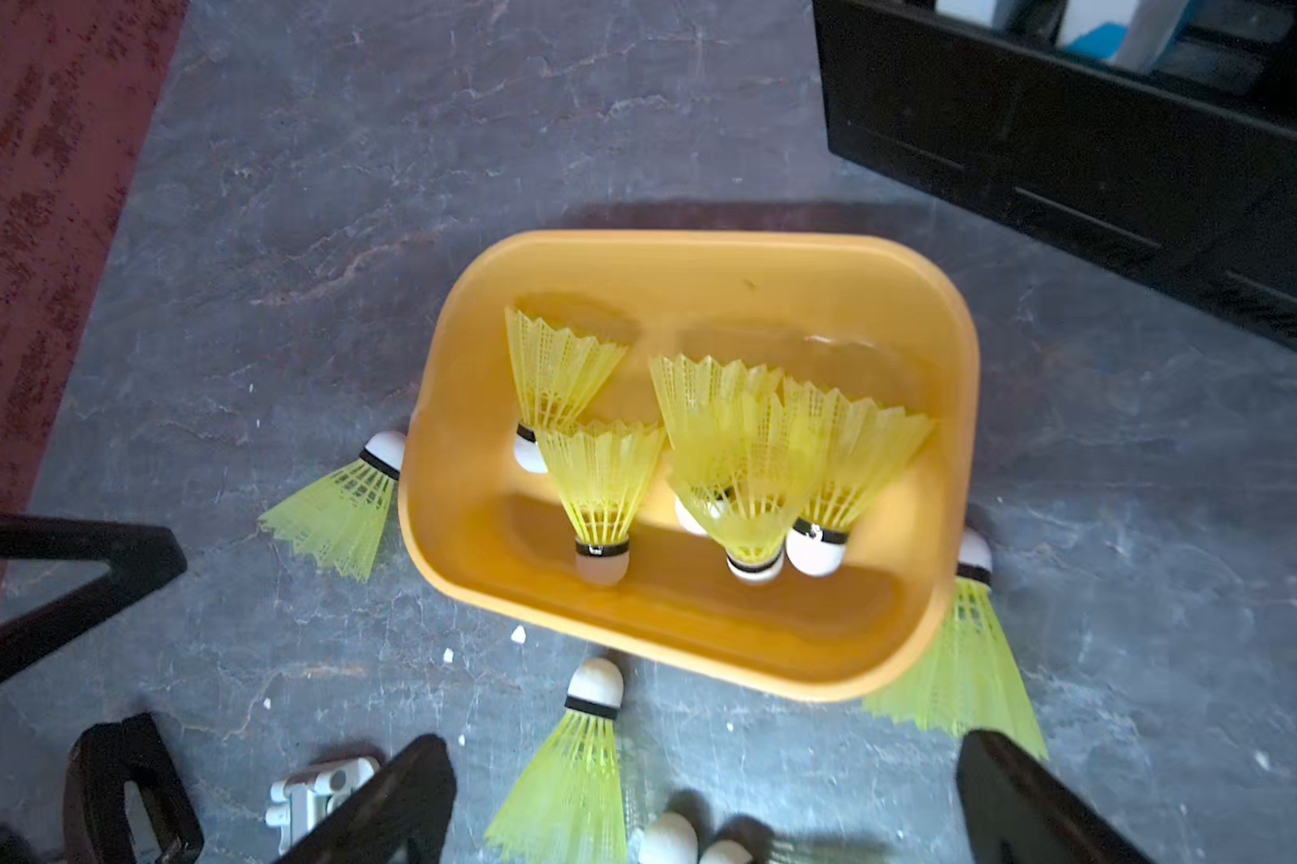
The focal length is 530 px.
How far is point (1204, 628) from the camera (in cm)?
21.0
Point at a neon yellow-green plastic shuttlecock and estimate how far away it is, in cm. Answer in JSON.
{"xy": [557, 825], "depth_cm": 22.6}
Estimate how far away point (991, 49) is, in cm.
18.4
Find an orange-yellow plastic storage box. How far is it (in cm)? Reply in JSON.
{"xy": [836, 308], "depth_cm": 24.7}
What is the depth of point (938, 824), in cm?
22.6
